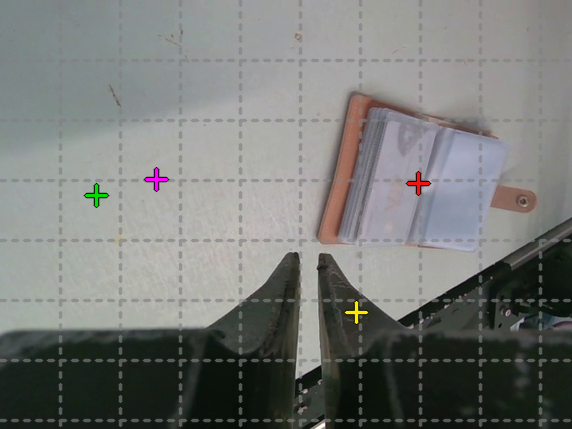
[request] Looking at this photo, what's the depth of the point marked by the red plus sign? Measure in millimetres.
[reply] The depth at the point marked by the red plus sign is 286mm.
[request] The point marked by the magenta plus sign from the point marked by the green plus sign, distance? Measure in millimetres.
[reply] The estimated distance from the point marked by the green plus sign to the point marked by the magenta plus sign is 30mm.
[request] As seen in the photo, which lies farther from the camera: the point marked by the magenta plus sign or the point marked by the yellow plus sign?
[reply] Comparing the point marked by the yellow plus sign and the point marked by the magenta plus sign, the more distant object is the point marked by the magenta plus sign.
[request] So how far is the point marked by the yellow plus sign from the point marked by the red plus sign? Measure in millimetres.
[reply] The distance separating the point marked by the yellow plus sign and the point marked by the red plus sign is roughly 222mm.
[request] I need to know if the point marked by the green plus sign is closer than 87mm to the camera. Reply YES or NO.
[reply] NO
